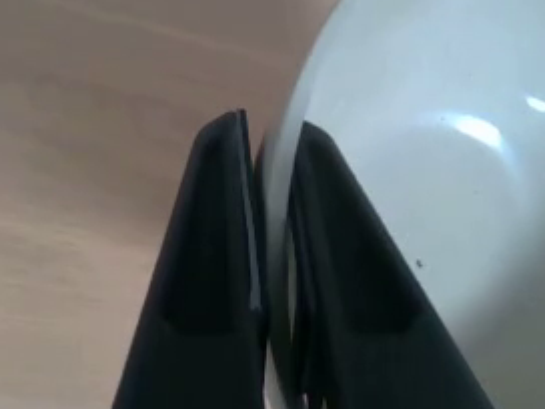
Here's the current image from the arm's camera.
Report the depth value at the surface at (x=543, y=357). Give it in cm. Format: JSON
Answer: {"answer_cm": 16.3}
distance camera the surface at (x=163, y=189)
Give it in cm. Format: JSON
Answer: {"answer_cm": 22.2}
What's the distance to the surface at (x=19, y=245) from the camera position, in cm? Format: JSON
Answer: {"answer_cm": 20.0}
How far away does the surface at (x=11, y=153) sit from the point where this was shot, in cm? Format: JSON
Answer: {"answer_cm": 20.5}
Report the depth value at the surface at (x=107, y=267). Give it in cm. Format: JSON
Answer: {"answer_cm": 20.9}
From the camera's point of view, is the surface at (x=185, y=105) more than 10 centimeters away? Format: JSON
Answer: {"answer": true}
So how far away from us is the surface at (x=47, y=81) in this picture, in cm? Format: JSON
Answer: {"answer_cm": 21.4}
